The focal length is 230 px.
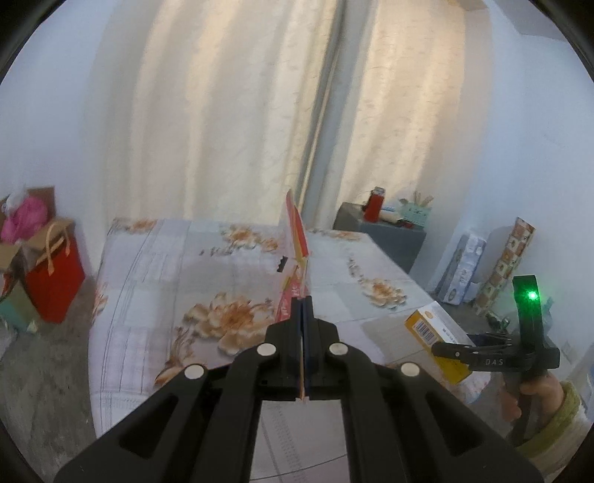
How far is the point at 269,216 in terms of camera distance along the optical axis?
1168 mm

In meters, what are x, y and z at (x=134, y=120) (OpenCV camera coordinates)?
(-0.748, -0.603, 0.727)

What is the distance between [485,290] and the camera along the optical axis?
4.044ft

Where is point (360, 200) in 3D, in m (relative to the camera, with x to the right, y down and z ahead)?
(0.400, -0.320, 1.383)

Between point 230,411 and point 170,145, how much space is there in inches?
43.66

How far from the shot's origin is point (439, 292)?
54.18 inches

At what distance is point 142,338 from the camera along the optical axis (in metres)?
0.231

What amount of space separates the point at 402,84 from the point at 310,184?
0.899m

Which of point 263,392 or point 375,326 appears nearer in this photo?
point 263,392

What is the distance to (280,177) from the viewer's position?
108.5 cm

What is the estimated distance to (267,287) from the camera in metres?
0.397

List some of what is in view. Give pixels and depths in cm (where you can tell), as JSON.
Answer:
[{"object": "red gift bag", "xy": [55, 271]}, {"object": "floral table", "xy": [167, 268], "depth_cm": 36.9}]

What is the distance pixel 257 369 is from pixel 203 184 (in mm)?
1064

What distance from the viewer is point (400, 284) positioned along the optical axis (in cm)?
50.3

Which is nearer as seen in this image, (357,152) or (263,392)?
(263,392)

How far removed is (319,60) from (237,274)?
1098mm

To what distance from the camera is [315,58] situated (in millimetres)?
827

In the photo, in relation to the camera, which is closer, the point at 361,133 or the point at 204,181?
the point at 204,181
